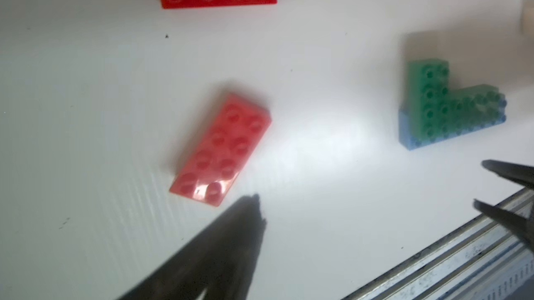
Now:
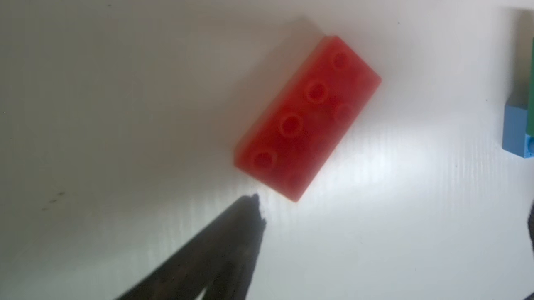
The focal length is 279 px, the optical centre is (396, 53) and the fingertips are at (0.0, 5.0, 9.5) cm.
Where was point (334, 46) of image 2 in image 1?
[228, 107]
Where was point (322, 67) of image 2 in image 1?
[219, 124]
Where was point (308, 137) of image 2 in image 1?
[218, 167]
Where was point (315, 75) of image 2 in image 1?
[216, 129]
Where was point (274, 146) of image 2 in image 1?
[194, 176]
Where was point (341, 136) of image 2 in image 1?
[243, 163]
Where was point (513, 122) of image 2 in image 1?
[402, 123]
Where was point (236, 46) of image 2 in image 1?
[163, 112]
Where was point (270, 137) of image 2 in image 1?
[190, 171]
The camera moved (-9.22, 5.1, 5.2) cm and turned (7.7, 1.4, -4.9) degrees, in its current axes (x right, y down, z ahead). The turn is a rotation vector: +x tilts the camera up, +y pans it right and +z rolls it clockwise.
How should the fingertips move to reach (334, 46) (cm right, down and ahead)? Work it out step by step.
Same point in image 1: (228, 107)
Lens distortion: small
Without the rotation = (228, 107) rotated by (-7.7, -1.4, 4.9) degrees = (207, 132)
Shift in x = 207 - 334 = -127 px
Pixels from centre = 207 - 396 = -189 px
Depth = (focal length * move right - pixels from centre * move ahead) / shift = (279 * (-9.22) - (-189) * 5.2) / (-127) = (-2572.38 - (-982.8)) / (-127) = -1589.58 / (-127) = 12.5 cm
Right of the camera = (x - centre x) * depth / focal length = (334 - 396) * 12.5 / 279 = -2.8 cm
Down from the camera = (y - centre y) * depth / focal length = (46 - 53) * 12.5 / 279 = -0.3 cm
Offset = (right, down, depth) - fingertips = (-2.8, -0.3, 12.5) - (0.0, 5.0, 9.5) = (-2.8, -5.3, 3.0) cm
If I closed now, would that point be between the fingertips? no
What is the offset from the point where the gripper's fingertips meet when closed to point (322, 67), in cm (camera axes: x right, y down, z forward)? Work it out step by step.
Same point in image 1: (219, 124)
Lens distortion: small
Without the rotation = (219, 124) rotated by (-7.7, -1.4, 4.9) degrees = (194, 150)
Shift in x = 194 - 322 = -128 px
Pixels from centre = 194 - 396 = -202 px
Depth = (focal length * move right - pixels from centre * move ahead) / shift = (279 * (-9.22) - (-202) * 5.2) / (-128) = (-2572.38 - (-1050.4)) / (-128) = -1521.98 / (-128) = 11.9 cm
Right of the camera = (x - centre x) * depth / focal length = (322 - 396) * 11.9 / 279 = -3.2 cm
Down from the camera = (y - centre y) * depth / focal length = (67 - 53) * 11.9 / 279 = 0.6 cm
Offset = (right, down, depth) - fingertips = (-3.2, 0.6, 11.9) - (0.0, 5.0, 9.5) = (-3.2, -4.4, 2.4) cm
If I closed now, would that point be between the fingertips? no
